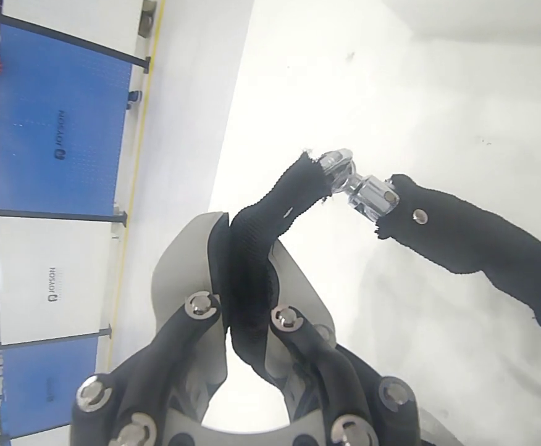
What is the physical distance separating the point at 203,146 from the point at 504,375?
1.786m

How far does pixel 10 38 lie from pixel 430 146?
2.873 m

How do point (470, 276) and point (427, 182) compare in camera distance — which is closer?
point (470, 276)

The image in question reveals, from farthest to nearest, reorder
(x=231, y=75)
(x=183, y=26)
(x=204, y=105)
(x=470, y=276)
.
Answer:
(x=183, y=26) → (x=204, y=105) → (x=231, y=75) → (x=470, y=276)

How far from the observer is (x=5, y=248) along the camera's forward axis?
7.680 feet

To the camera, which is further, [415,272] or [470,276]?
[415,272]

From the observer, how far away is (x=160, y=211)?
2250mm

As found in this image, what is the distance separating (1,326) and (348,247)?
361.9cm

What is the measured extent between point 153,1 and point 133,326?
2920 millimetres

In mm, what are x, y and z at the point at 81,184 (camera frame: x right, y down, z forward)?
(-1733, -365, 2588)

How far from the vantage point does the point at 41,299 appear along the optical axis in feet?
8.765

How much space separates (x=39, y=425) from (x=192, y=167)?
3.797m

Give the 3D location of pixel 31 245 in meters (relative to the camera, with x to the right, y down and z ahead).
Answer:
(-2.178, 0.199, 2.470)

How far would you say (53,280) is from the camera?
2.699 meters

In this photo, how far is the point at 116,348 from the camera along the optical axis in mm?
3053

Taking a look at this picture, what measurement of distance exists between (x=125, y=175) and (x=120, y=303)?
1354 millimetres

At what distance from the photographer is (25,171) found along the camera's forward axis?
226.3 centimetres

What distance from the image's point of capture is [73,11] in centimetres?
208.5

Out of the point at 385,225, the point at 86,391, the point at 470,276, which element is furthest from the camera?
the point at 470,276

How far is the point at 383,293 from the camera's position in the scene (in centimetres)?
23.0

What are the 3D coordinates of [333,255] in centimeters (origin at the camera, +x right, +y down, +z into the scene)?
(5.5, 2.9, 26.7)

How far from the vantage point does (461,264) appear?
14.2 cm
